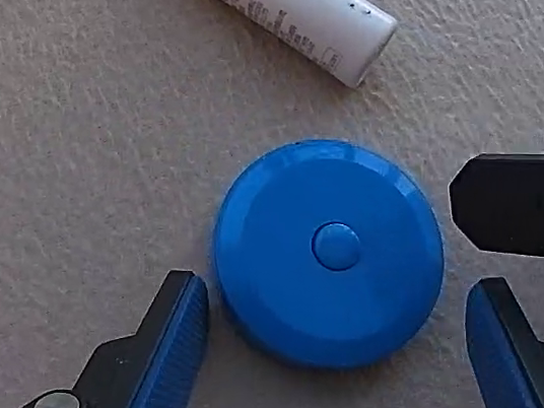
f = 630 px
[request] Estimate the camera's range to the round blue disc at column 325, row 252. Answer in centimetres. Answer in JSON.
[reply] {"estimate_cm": 12.0}
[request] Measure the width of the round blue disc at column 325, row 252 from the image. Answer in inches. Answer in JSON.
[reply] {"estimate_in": 1.8}
